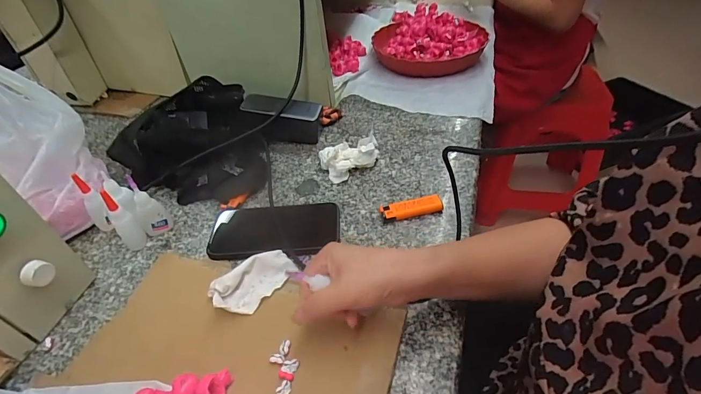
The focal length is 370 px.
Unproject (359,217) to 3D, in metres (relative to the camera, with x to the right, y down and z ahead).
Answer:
(0.012, 0.027, 0.490)

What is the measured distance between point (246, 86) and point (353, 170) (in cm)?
24.9

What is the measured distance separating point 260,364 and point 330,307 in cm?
9.8

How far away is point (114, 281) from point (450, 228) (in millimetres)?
417

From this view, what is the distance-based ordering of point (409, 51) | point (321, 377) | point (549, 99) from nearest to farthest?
point (321, 377) → point (409, 51) → point (549, 99)

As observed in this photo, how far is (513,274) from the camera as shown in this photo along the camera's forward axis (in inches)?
13.23

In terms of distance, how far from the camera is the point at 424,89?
28.78 inches

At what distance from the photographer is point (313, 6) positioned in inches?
22.03

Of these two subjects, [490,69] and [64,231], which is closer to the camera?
[64,231]

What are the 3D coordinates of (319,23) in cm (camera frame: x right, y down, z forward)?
(-4.9, -27.3, 57.9)

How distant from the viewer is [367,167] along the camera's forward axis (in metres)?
0.557

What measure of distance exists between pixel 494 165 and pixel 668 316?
1.094 metres

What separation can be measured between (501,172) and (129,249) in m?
1.110

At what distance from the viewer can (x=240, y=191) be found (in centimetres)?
55.0

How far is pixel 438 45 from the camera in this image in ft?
2.552

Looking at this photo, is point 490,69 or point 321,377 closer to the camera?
point 321,377

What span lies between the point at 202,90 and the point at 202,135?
0.522 ft

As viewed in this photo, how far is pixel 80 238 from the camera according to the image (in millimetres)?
503

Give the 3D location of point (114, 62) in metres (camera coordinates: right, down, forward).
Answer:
(-0.499, -0.284, 0.780)

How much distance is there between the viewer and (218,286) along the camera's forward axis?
1.312 ft

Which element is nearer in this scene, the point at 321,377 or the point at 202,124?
the point at 321,377

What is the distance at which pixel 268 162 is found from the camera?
593 mm

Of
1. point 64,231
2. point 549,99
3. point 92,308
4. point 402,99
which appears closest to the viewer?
point 92,308
